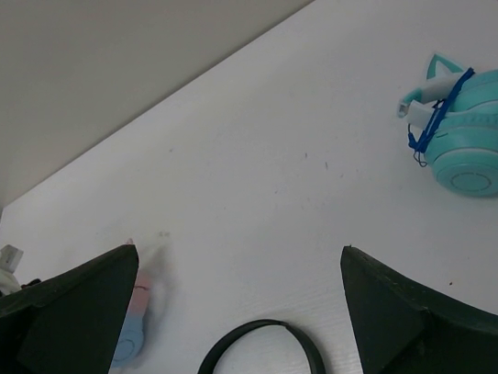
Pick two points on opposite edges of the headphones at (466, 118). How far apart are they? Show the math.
Real size ≈ 12.4 cm
Edges: (466, 70), (466, 194)
Size in pixels = 194 - 70 = 124 px
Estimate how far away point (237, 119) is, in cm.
60.0
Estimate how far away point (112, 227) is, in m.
0.663
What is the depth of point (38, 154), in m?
0.814
